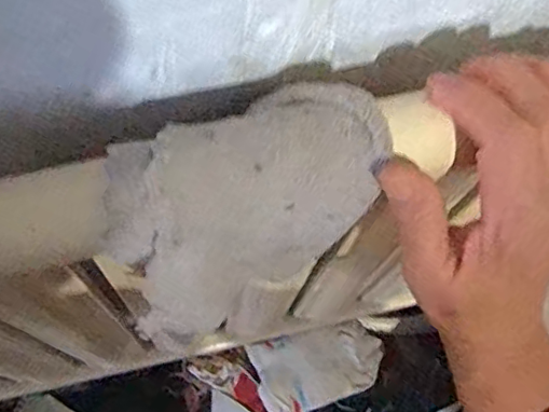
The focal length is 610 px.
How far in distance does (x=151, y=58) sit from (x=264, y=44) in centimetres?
5.4

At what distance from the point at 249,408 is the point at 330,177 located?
27.38 inches

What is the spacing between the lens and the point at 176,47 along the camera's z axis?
10.63 inches

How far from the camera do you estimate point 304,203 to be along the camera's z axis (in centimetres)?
27.0

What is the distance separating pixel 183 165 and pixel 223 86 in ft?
0.233

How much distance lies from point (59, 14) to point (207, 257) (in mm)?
124

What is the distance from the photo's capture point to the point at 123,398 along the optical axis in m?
0.856

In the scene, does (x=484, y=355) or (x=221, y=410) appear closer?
(x=484, y=355)

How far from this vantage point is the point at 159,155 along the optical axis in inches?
9.95

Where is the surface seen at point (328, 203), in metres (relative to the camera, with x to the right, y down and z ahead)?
(0.023, -0.001, 0.275)

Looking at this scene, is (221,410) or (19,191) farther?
(221,410)

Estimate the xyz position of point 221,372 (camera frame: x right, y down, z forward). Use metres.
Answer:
(-0.076, 0.239, 0.874)

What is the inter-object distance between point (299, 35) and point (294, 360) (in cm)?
59.8

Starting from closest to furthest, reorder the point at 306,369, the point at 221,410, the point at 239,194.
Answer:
the point at 239,194
the point at 306,369
the point at 221,410

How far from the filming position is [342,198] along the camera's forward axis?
0.902 feet

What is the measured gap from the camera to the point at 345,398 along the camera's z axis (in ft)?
2.705

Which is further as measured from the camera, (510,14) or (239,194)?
(510,14)

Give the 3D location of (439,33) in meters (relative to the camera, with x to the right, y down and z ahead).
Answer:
(0.083, -0.088, 0.323)

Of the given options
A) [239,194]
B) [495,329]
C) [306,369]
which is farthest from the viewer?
[306,369]

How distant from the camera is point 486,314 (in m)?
0.296

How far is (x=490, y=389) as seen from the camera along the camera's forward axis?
1.018 ft

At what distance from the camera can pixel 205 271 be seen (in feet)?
0.961
